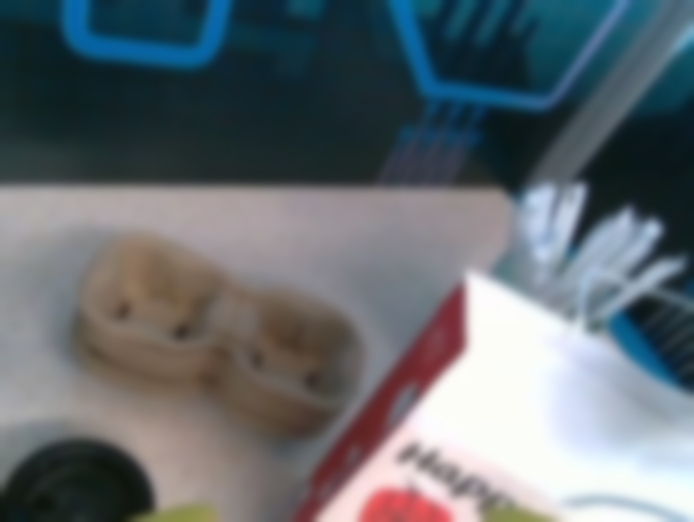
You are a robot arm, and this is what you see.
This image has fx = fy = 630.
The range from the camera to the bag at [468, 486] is 25.6 centimetres.
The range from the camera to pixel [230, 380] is 44.7 centimetres.
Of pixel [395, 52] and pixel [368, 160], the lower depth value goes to pixel [395, 52].
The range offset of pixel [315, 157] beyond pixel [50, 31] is 22.8 centimetres.
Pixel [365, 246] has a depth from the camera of 73.3 centimetres.
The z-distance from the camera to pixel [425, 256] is 76.4 centimetres.
